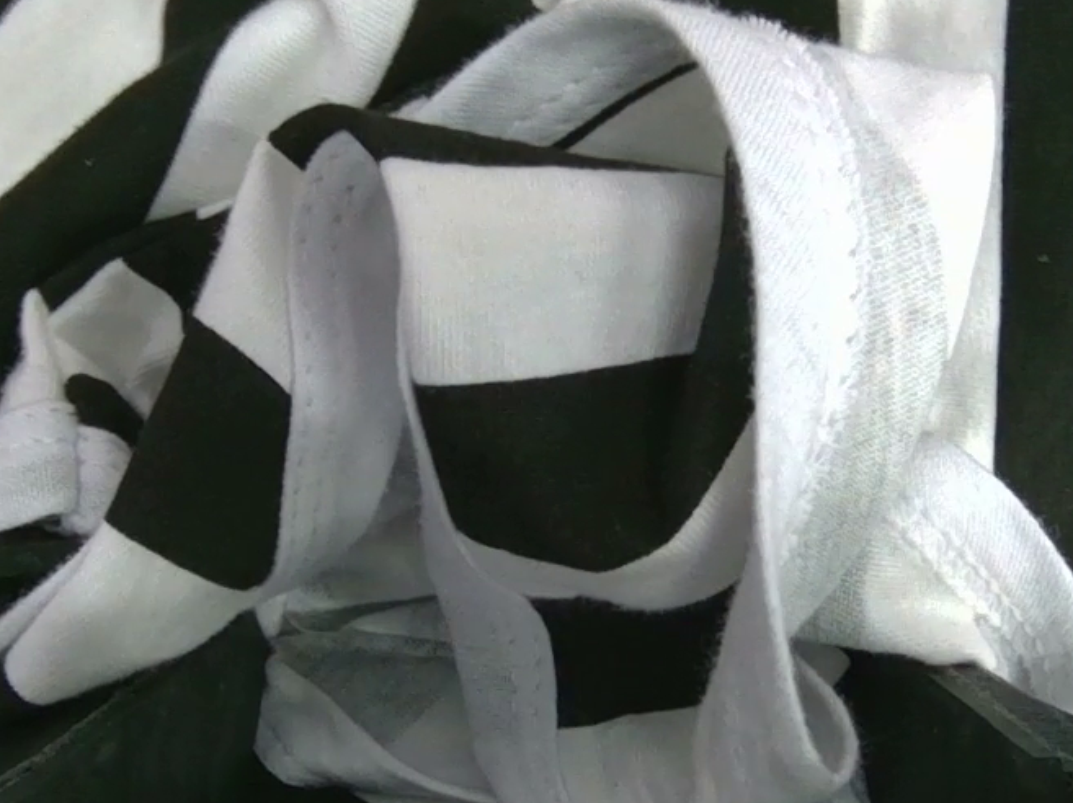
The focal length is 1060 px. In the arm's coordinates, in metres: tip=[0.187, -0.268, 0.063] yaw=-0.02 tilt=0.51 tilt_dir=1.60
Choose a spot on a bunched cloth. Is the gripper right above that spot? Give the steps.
Bunched cloth: pixel (583, 407)
Spot straight below the gripper: (559, 649)
Gap right in the picture ≈ 0.003 m
Gap up in the picture ≈ 0.046 m
Picture right, in the arm's axes = (cos(yaw), sin(yaw)) = (cos(-0.02), sin(-0.02)) = (1.000, -0.020)
Picture up, in the arm's axes = (-sin(yaw), cos(yaw)) = (0.020, 1.000)
Move = gap right * picture right + gap up * picture up = 0.003 * (1.000, -0.020) + 0.046 * (0.020, 1.000) = (0.004, 0.046) m
Goal = tip + move = (0.187, -0.268) + (0.004, 0.046) = (0.191, -0.222) m
Distance to move = sqrt(0.004^2 + 0.046^2) = 0.046 m
Lined up (within 0.02 m)? 0.046 >= 0.02, so no
